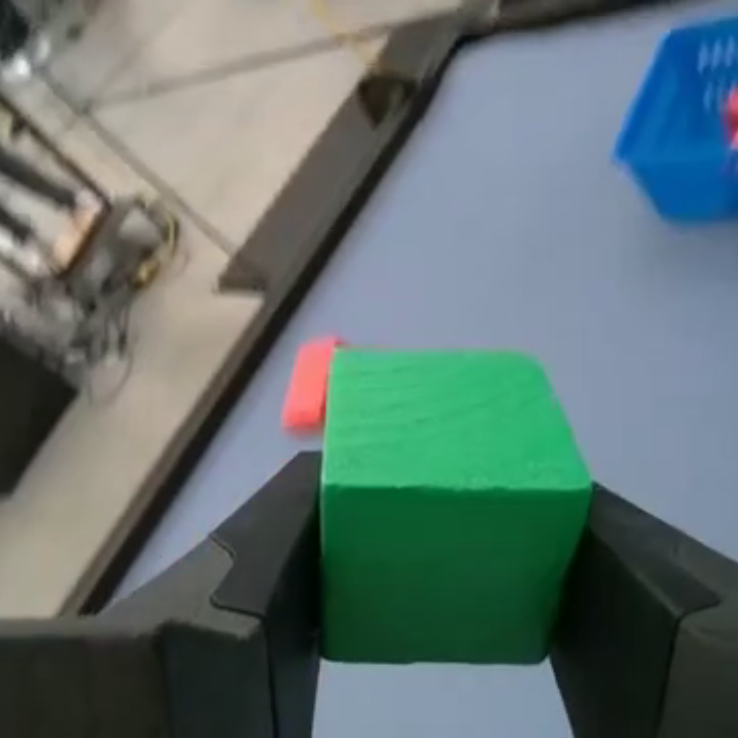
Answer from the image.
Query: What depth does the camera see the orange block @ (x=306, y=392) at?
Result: 445 mm
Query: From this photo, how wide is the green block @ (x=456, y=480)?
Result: 31 mm
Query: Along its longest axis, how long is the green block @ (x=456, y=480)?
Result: 45 mm
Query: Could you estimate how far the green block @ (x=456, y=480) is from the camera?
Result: 77 mm
